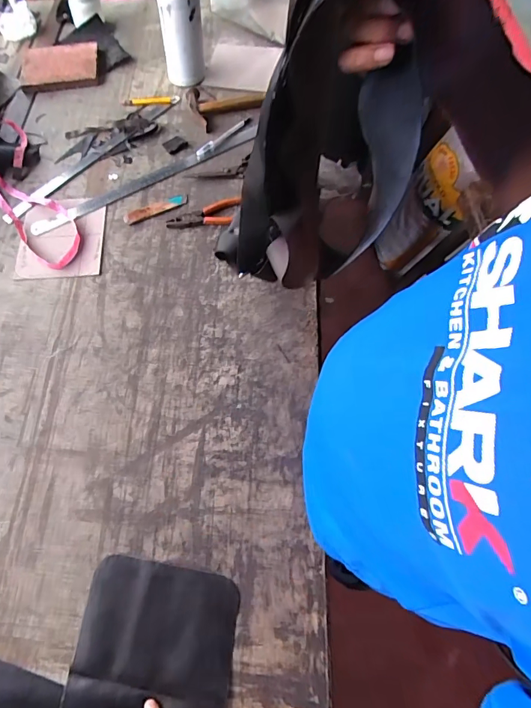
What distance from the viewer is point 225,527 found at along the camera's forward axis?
0.574 m

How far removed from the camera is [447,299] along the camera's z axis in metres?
0.404

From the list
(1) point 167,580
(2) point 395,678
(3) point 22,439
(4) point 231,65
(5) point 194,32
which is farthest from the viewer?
(2) point 395,678

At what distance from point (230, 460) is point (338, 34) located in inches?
19.92

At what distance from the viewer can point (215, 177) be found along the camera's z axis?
2.744ft

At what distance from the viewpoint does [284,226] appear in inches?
19.19

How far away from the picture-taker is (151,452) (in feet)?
1.996

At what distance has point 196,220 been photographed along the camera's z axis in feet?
2.568

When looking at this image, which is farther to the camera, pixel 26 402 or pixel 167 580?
pixel 26 402

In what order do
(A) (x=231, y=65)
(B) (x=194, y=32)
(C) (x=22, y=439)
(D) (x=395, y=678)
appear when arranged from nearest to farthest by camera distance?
(C) (x=22, y=439)
(B) (x=194, y=32)
(A) (x=231, y=65)
(D) (x=395, y=678)

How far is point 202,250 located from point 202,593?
55.6cm

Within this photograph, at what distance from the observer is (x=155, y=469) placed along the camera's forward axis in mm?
592

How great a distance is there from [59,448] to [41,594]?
0.193 meters

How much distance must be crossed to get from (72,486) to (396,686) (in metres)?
1.274

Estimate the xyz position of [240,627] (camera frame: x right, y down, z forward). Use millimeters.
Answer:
(-38, 343, 532)

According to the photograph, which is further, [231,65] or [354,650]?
[354,650]

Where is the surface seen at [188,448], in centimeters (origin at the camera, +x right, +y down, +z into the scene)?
(-12.2, 14.0, 61.1)

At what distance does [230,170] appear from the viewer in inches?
33.23

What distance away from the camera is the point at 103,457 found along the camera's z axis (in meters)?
0.592

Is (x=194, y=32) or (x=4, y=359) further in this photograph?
(x=194, y=32)

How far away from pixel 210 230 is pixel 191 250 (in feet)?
0.183

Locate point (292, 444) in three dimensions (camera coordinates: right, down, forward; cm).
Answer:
(3.2, 13.0, 62.1)

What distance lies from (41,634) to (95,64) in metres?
1.177
